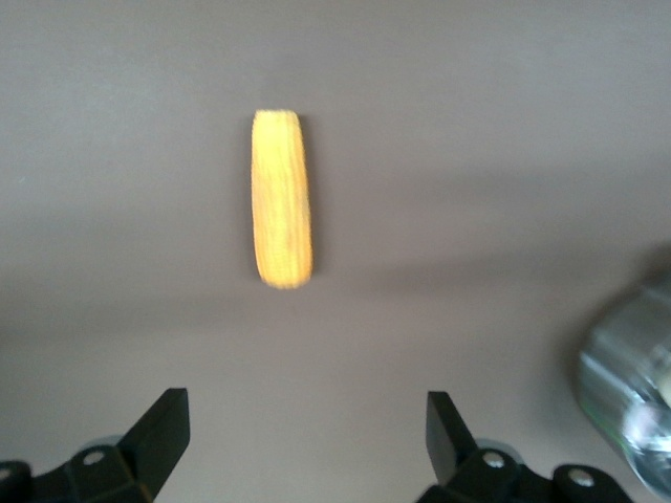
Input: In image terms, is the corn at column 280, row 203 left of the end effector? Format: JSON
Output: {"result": true}
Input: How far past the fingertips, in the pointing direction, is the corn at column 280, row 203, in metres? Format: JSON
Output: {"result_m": 0.188}
